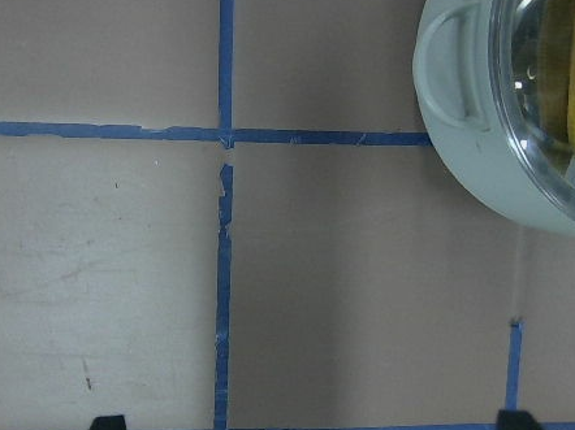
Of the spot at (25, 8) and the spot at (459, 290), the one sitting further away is the spot at (459, 290).
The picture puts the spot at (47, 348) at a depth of forty-five centimetres.
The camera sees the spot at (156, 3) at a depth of forty-three centimetres.
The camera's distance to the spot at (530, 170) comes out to thirty-four centimetres.
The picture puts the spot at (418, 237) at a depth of forty-eight centimetres.
